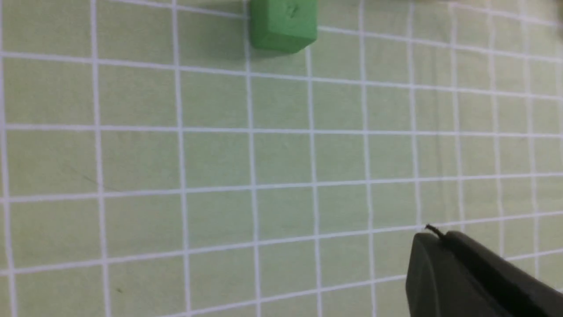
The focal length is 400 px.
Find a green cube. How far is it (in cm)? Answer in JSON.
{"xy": [283, 24], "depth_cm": 25.7}
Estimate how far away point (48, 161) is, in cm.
23.4
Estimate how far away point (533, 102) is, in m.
0.422
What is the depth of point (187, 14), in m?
0.273
